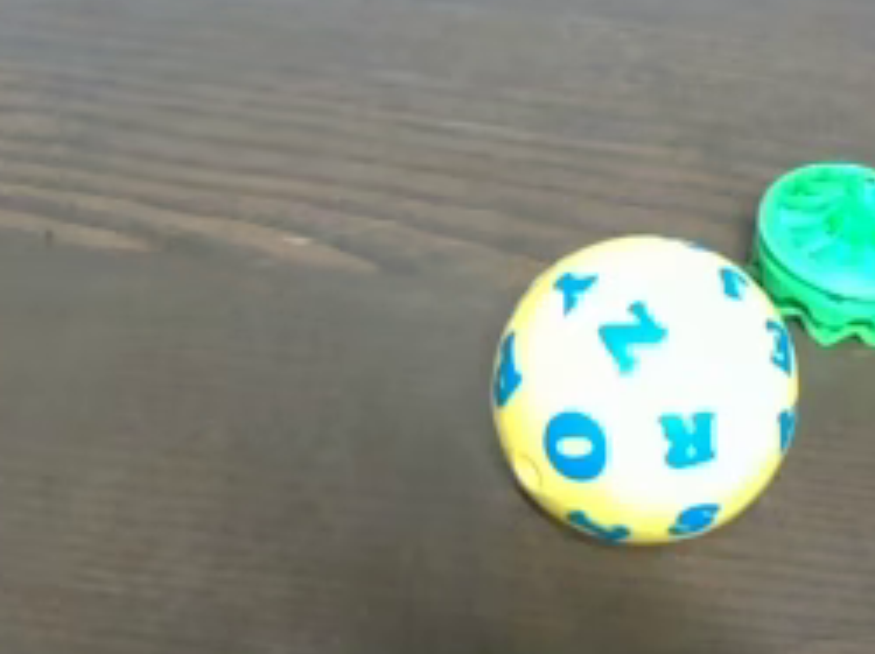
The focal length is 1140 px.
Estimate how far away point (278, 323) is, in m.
0.295
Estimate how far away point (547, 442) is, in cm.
22.4
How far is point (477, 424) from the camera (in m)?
0.279
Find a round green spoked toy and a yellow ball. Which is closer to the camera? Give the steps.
Round green spoked toy: at (855, 243), depth ≈ 30.4 cm
Yellow ball: at (645, 365), depth ≈ 21.7 cm
Depths: 21.7 < 30.4
Closer to the camera: yellow ball
